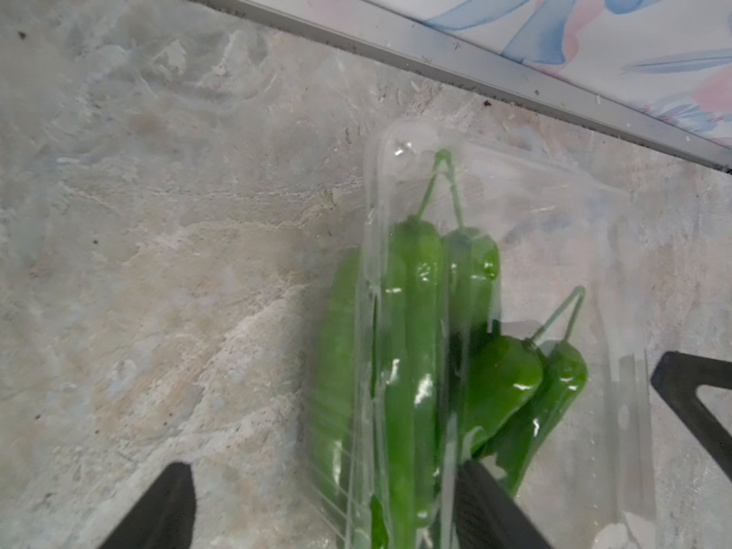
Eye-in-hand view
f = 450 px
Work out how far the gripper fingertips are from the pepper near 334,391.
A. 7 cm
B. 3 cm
A
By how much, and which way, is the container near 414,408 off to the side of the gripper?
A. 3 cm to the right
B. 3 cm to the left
A
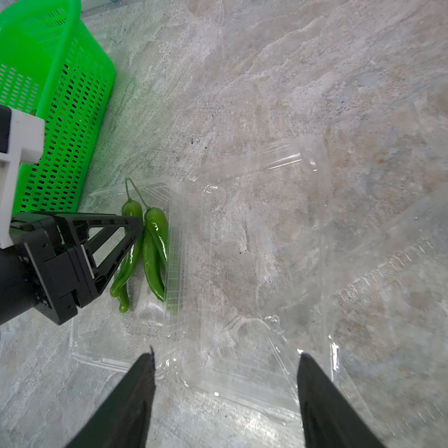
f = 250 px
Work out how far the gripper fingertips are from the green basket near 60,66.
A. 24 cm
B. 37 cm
B
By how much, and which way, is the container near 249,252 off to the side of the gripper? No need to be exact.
2 cm to the right.
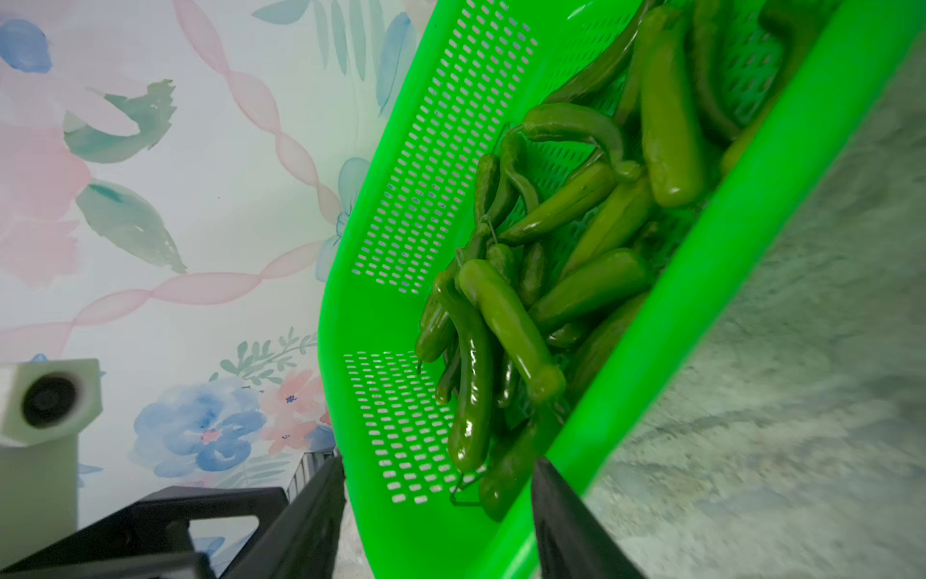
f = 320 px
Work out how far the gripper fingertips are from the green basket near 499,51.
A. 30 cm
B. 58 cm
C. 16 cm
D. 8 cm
A
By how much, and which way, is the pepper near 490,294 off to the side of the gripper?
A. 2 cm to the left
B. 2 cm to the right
B
